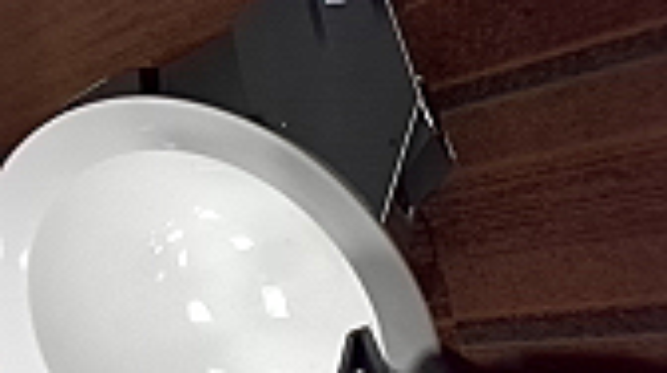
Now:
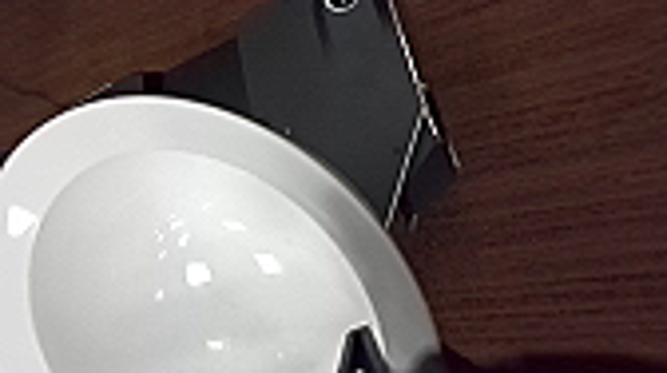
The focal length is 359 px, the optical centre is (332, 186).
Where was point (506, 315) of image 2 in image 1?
[472, 202]
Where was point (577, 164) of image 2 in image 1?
[538, 49]
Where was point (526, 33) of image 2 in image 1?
out of view
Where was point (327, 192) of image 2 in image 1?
moved
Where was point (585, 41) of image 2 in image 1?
out of view
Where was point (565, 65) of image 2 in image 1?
out of view
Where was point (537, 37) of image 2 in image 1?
out of view
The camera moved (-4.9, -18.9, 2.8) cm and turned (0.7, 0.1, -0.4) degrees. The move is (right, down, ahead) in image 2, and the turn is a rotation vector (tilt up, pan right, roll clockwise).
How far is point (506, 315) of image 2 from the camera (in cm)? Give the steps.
Match in image 1: (472, 202)
Lens distortion: small
Corrected for the turn = (472, 202) rotated by (-0.7, -0.1, 0.4) degrees = (471, 207)
Shift in y = 207 - 315 = -108 px
Pixels from centre = 207 - 186 = 21 px
Depth = (focal length * move down - pixels from centre * move ahead) / shift = (359 * (-18.9) - 21 * 2.8) / (-108) = (-6785.1 - 58.8) / (-108) = -6843.9 / (-108) = 63.4 cm
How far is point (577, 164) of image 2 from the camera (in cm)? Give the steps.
Match in image 1: (538, 49)
Lens distortion: small
Corrected for the turn = (538, 49) rotated by (-0.7, -0.1, 0.4) degrees = (537, 56)
Shift in y = 56 - 164 = -108 px
Pixels from centre = 56 - 186 = -130 px
Depth = (focal length * move down - pixels from centre * move ahead) / shift = (359 * (-18.9) - (-130) * 2.8) / (-108) = (-6785.1 - (-364)) / (-108) = -6421.1 / (-108) = 59.5 cm
